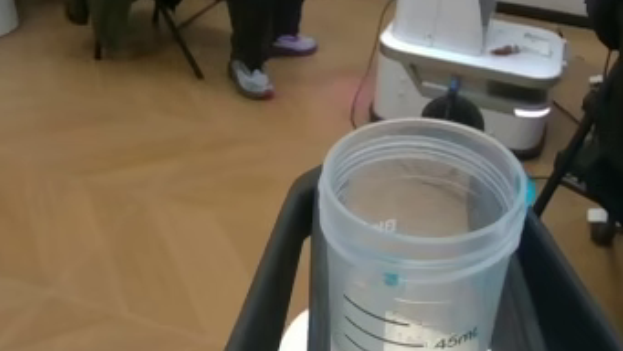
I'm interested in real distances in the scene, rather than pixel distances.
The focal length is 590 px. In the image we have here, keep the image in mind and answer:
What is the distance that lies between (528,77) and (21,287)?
1.426m

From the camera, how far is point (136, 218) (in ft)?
5.081

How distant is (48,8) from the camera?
2.661m

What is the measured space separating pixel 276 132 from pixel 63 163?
0.631 m

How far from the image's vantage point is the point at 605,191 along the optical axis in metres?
0.983

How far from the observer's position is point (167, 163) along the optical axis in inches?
69.03

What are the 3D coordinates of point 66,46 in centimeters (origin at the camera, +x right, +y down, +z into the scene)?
(-93.3, -49.0, 236.2)

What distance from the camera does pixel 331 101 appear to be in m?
2.093

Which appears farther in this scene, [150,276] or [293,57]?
[293,57]

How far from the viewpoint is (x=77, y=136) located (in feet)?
6.096

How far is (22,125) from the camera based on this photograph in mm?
1897

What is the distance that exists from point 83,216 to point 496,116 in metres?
1.206

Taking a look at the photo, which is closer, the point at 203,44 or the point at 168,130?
the point at 168,130

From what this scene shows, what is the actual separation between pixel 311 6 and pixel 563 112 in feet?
4.214

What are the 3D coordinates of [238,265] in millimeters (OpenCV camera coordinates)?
(-171, 217, 1416)

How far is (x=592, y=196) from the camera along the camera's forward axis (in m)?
1.021

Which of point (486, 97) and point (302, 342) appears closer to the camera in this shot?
point (302, 342)
